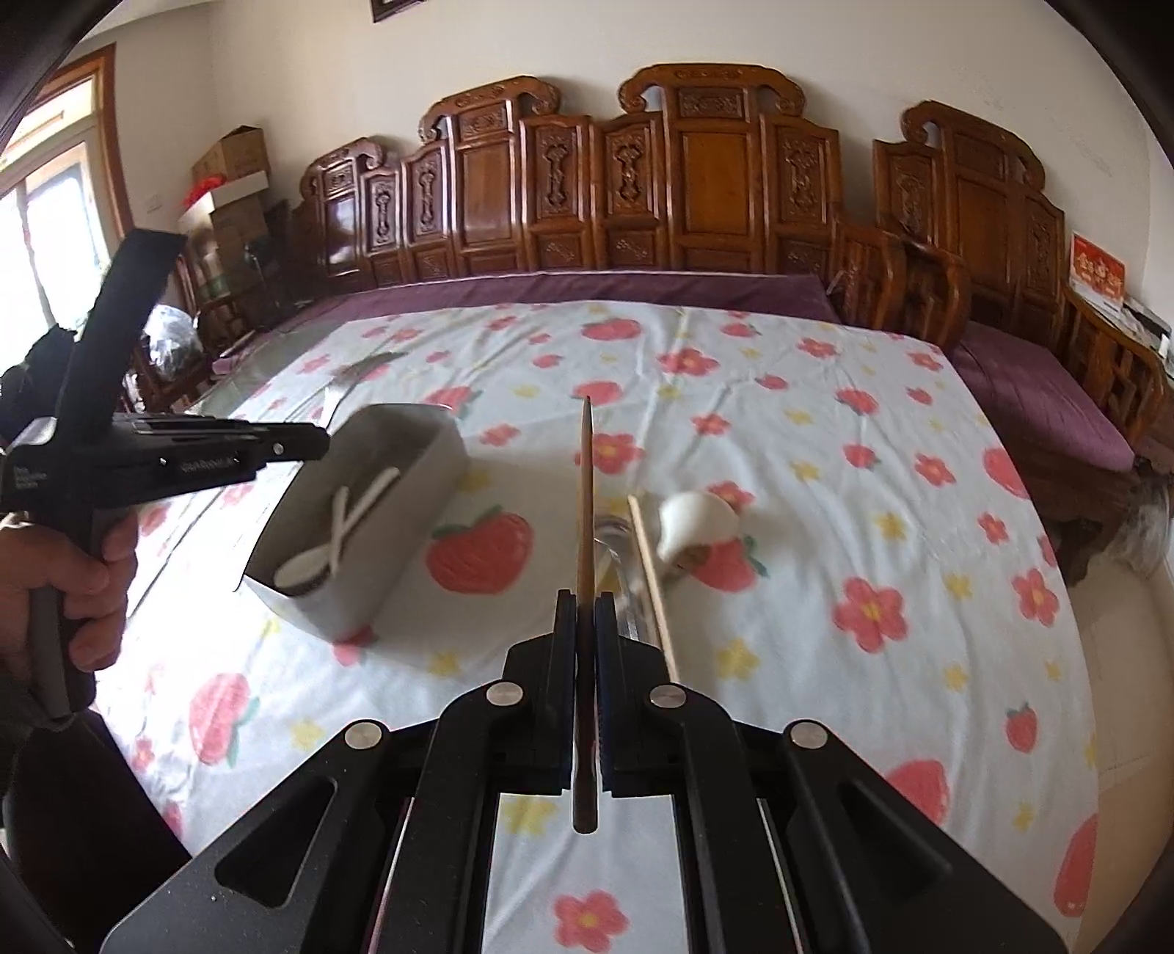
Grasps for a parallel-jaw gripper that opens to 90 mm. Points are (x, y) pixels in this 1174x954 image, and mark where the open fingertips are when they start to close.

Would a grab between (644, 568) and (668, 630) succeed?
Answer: No

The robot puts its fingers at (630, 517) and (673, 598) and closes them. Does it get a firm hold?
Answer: No

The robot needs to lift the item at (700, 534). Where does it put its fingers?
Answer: [[665, 497], [715, 570]]

